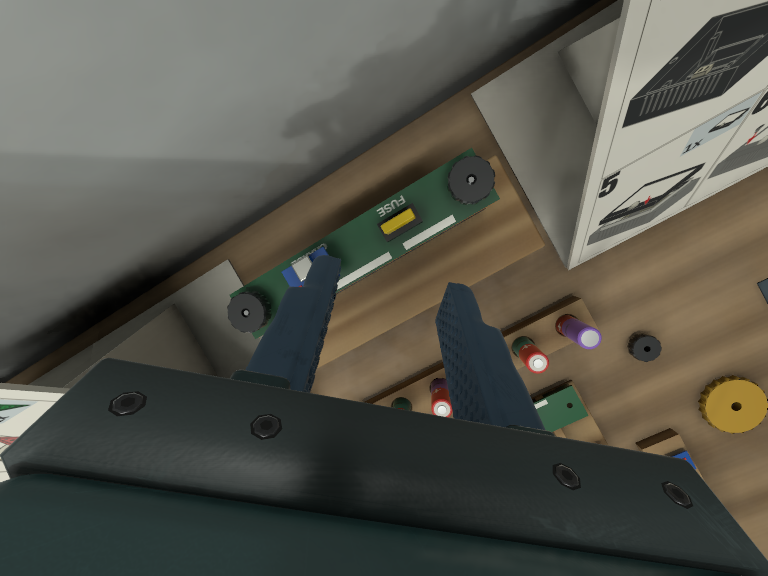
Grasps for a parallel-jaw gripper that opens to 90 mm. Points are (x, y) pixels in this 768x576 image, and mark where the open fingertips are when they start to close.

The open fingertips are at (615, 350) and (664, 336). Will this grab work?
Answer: Yes

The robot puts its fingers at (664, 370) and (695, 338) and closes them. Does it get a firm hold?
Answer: No

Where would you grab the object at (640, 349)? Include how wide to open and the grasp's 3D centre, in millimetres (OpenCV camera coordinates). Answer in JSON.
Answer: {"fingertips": [[627, 366], [653, 324]], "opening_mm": 47, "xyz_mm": [248, 56, 351]}

